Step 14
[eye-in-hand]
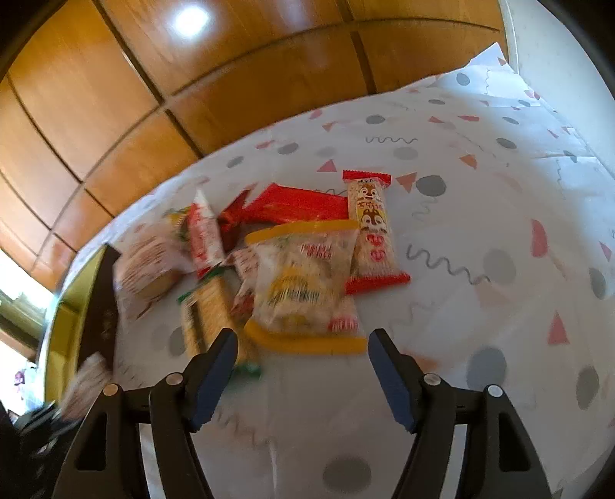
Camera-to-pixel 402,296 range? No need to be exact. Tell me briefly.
Looks like 15 centimetres.
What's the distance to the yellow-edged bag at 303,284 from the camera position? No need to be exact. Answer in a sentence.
It's 15 centimetres away.
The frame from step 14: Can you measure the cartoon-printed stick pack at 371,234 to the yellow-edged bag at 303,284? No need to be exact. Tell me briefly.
Close to 6 centimetres.
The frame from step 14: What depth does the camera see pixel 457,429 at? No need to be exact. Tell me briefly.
Close to 9 centimetres.
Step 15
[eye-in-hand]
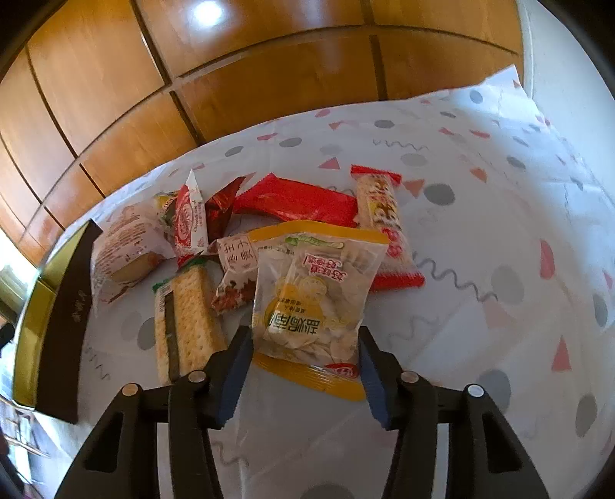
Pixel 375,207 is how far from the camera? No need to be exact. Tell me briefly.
Somewhere near 15 centimetres.
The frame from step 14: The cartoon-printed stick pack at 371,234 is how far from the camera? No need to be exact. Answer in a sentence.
I'd say 15 centimetres.
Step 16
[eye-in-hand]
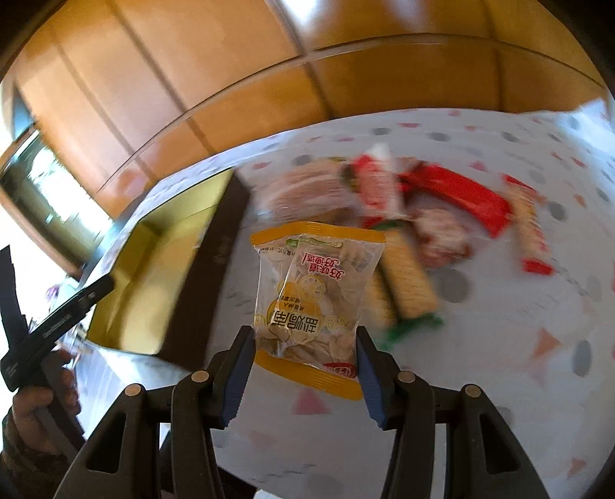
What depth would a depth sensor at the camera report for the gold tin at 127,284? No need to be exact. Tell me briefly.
About 37 centimetres.
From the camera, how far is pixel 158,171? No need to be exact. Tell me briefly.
75 centimetres from the camera.
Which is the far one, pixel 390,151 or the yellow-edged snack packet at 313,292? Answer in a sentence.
Pixel 390,151 is deeper.
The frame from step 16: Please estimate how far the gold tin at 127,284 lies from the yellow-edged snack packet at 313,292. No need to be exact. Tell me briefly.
Close to 43 centimetres.
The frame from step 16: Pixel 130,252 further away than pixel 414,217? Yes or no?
Yes.
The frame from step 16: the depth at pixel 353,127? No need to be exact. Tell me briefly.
Estimated at 37 centimetres.
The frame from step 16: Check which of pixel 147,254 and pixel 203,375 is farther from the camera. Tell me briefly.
Pixel 147,254.
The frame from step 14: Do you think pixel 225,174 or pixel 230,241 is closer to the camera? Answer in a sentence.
I'd say pixel 230,241.
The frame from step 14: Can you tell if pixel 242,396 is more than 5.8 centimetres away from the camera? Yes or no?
Yes.
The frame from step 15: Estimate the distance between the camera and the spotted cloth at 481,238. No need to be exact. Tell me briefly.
About 14 centimetres.
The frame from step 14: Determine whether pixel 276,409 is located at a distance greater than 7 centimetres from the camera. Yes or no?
Yes.
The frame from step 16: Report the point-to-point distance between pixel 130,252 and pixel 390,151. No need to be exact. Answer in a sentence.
I get 50 centimetres.
